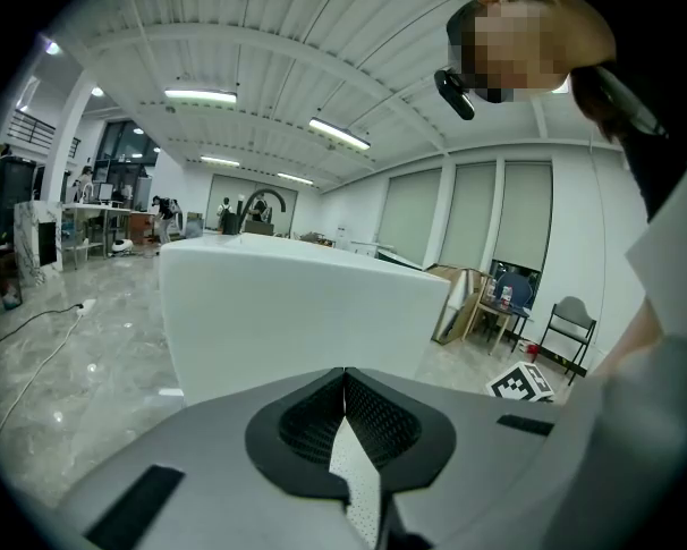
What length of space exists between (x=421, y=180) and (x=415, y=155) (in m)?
0.54

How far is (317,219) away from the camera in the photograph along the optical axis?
18.744 ft

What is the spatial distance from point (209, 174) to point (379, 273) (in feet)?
22.78

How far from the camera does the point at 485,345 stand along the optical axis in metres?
1.40

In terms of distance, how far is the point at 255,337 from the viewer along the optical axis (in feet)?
0.78

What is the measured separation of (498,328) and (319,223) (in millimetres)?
5525

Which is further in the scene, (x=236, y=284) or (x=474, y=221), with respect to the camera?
(x=474, y=221)

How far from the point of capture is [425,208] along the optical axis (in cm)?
320.9

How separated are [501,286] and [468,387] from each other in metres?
1.61

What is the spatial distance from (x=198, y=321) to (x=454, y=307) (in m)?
1.47

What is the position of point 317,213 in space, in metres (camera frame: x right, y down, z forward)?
(-0.862, -2.090, 5.642)

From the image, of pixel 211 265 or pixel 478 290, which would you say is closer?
pixel 211 265

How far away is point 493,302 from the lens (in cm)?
141.1

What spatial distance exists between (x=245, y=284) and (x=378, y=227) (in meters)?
4.32

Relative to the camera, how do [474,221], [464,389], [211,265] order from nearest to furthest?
[211,265] < [464,389] < [474,221]

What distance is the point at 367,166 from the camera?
12.715ft

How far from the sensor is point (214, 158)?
3.69 meters

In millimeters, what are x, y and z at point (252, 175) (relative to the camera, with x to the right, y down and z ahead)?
(-2974, -3310, 4825)

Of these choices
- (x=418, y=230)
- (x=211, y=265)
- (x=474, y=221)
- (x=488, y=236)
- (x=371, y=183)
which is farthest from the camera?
(x=371, y=183)

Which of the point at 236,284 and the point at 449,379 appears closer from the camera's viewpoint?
the point at 236,284

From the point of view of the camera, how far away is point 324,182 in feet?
17.36

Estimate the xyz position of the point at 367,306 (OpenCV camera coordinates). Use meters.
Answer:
(0.049, 0.064, 0.339)

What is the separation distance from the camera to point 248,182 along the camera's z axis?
4951mm
